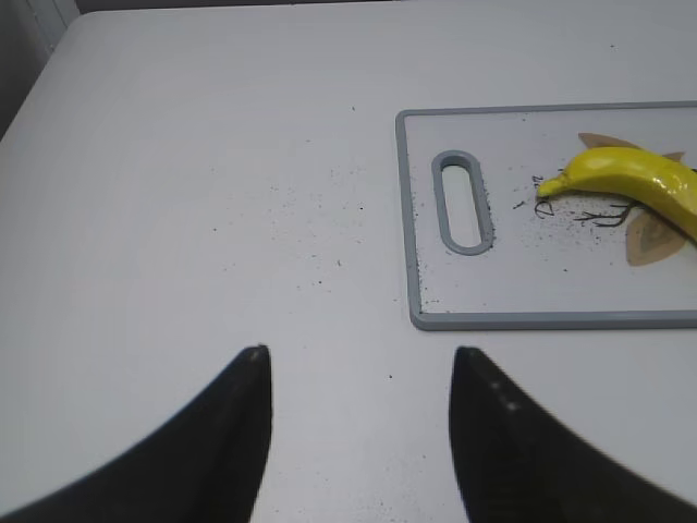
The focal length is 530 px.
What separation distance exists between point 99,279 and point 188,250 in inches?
2.65

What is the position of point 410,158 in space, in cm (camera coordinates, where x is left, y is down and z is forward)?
(-5.1, -7.5, 46.4)

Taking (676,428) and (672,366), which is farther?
(672,366)

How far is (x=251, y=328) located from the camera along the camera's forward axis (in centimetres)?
37.5

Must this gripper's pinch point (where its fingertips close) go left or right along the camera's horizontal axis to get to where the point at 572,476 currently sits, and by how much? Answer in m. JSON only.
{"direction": "right", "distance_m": 0.027}

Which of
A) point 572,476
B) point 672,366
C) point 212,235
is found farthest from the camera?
point 212,235

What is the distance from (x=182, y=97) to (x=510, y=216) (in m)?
0.338

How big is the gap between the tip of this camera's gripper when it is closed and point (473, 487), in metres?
0.031

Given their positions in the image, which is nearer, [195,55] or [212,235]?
[212,235]

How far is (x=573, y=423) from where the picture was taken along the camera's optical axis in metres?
0.328

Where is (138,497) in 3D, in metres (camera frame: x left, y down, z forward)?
(0.026, 0.030, 0.065)

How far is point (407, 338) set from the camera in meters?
0.366

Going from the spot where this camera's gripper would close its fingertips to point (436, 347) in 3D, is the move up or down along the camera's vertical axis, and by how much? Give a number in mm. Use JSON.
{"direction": "down", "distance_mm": 36}

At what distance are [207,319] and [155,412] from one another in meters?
0.070

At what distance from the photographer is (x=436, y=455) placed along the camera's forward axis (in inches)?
12.57

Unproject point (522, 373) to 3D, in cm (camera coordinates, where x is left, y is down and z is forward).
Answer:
(-11.0, 8.3, 34.8)

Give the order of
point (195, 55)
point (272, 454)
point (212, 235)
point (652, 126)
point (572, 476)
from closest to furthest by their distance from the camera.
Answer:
point (572, 476) < point (272, 454) < point (212, 235) < point (652, 126) < point (195, 55)

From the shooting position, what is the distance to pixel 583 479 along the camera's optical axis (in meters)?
0.070

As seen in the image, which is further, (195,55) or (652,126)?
(195,55)

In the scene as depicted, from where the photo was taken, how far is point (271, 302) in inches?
15.25

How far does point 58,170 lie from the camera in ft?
1.565

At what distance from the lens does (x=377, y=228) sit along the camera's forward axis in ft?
1.393

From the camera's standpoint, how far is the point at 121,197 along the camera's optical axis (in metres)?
0.455

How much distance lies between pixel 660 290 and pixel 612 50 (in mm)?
296

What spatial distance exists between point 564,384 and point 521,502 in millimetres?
295

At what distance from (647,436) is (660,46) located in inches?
16.49

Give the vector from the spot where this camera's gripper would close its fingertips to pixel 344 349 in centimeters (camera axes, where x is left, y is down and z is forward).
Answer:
(0.7, 3.8, 24.3)
